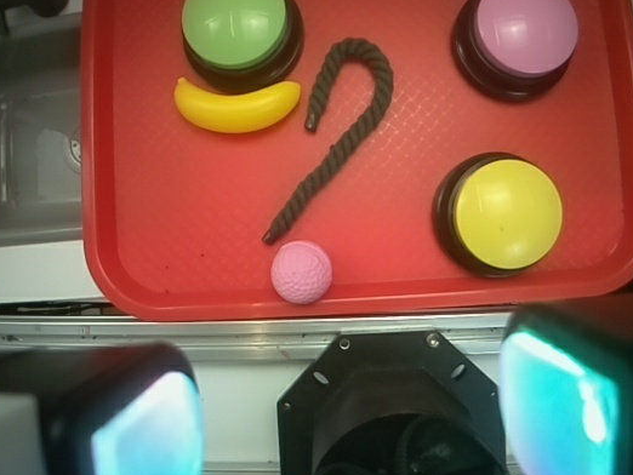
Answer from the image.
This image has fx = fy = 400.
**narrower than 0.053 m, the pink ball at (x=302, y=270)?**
Yes

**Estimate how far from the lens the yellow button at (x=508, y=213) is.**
Approx. 0.259 m

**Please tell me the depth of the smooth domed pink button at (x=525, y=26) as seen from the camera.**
Approx. 0.267 m

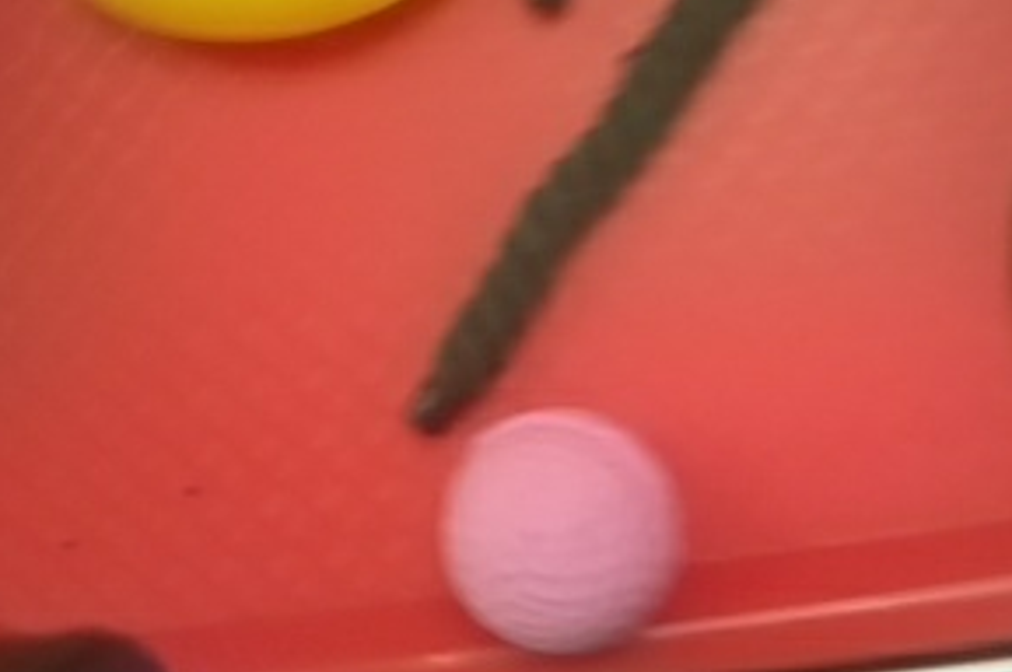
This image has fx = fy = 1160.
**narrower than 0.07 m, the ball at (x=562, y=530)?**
Yes

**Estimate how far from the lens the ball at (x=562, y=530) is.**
Approx. 0.191 m

